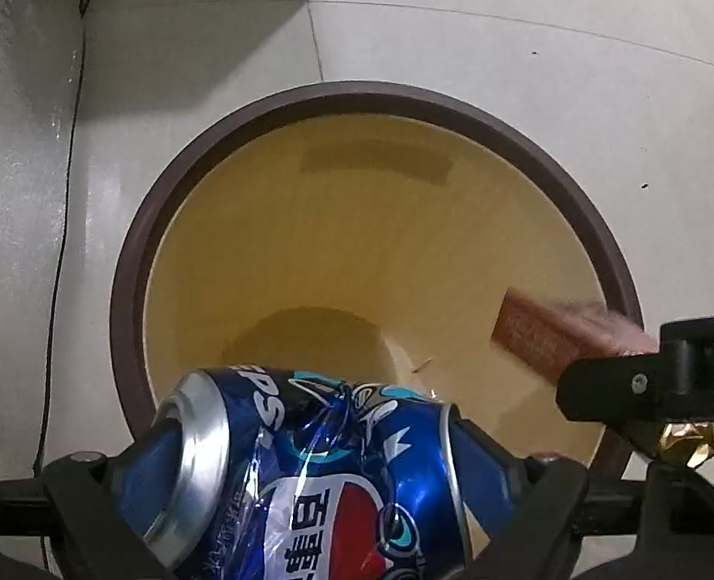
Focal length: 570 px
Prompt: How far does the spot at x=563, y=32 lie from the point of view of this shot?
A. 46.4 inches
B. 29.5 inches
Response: B

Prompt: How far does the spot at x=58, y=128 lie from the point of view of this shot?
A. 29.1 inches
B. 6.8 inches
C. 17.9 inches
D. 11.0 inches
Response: C

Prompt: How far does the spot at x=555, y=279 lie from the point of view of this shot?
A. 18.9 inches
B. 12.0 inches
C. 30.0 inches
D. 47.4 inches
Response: B

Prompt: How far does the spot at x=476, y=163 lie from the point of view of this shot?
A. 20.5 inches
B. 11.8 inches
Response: B

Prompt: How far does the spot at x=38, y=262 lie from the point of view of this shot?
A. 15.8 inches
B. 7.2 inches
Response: A

